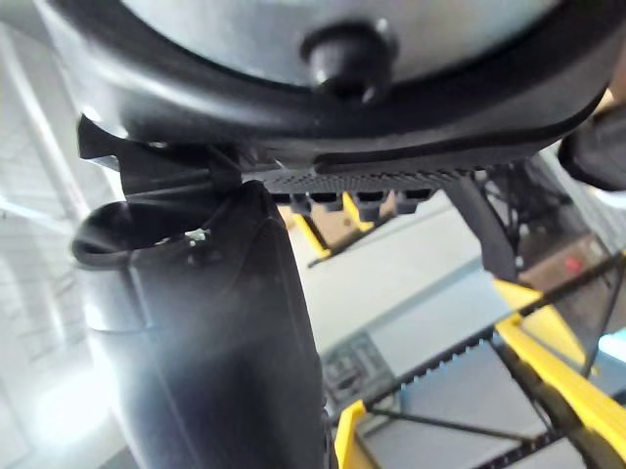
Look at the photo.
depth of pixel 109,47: 0.049 m
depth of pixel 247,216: 0.066 m
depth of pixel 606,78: 0.060 m
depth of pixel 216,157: 0.065 m
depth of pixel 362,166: 0.074 m
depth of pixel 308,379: 0.077 m
